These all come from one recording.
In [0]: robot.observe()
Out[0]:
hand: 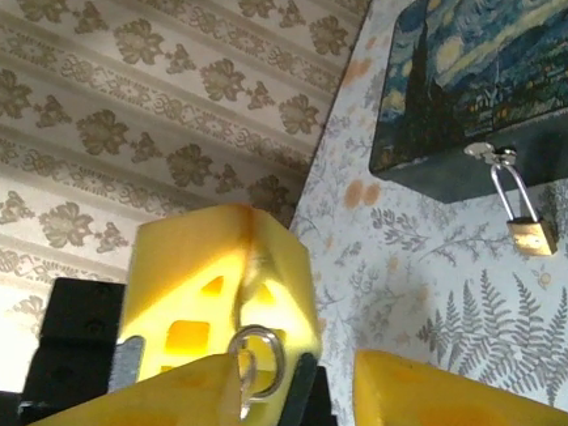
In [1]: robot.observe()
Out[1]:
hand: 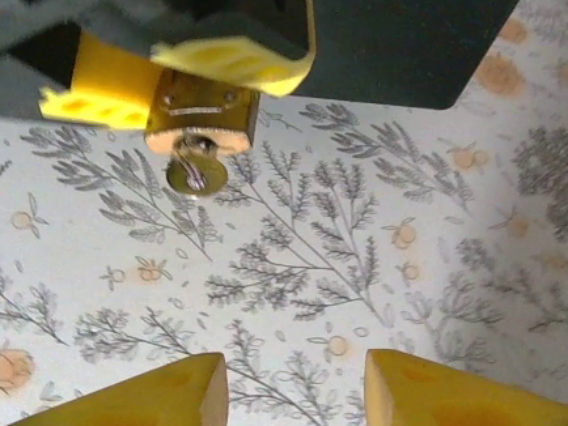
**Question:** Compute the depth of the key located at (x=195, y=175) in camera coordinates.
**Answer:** 13.3cm

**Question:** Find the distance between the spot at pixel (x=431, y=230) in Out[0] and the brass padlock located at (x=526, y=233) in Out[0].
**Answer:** 12.8cm

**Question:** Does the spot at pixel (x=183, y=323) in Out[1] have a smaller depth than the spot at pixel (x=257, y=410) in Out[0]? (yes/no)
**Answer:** No

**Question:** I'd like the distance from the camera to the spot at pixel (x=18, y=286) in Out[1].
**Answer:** 23.2cm

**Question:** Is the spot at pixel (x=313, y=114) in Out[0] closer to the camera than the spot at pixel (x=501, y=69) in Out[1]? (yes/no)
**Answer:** No

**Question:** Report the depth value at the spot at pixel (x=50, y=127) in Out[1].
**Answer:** 25.4cm

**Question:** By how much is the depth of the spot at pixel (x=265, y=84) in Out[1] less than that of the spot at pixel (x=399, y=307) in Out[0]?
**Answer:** 35.2cm

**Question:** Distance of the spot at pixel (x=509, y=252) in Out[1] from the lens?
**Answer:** 28.0cm

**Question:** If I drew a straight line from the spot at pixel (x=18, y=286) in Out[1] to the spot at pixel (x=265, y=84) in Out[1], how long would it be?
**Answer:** 16.2cm

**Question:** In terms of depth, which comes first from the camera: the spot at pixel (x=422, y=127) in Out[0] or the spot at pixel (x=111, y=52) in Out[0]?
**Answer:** The spot at pixel (x=422, y=127) in Out[0]

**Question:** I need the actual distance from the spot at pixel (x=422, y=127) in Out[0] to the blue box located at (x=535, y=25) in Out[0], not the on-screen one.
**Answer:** 11.0cm

